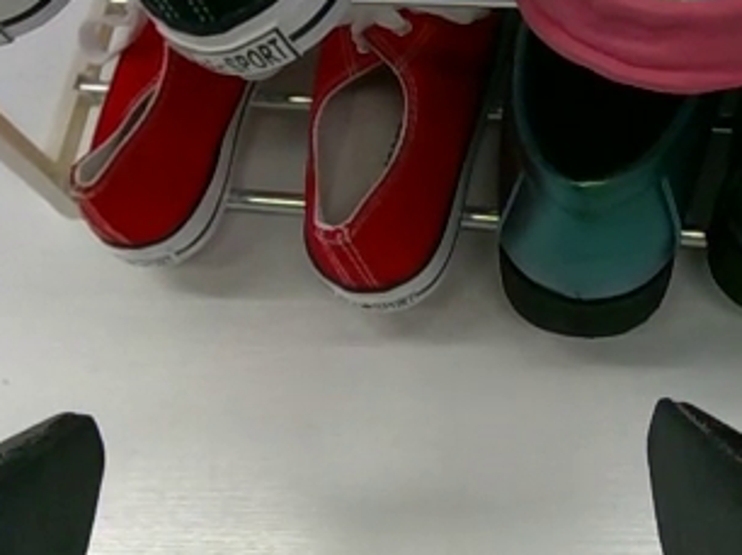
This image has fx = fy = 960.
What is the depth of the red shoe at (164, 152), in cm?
43.6
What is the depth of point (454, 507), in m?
0.418
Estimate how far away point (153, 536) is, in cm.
43.7
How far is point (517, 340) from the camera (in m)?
0.440
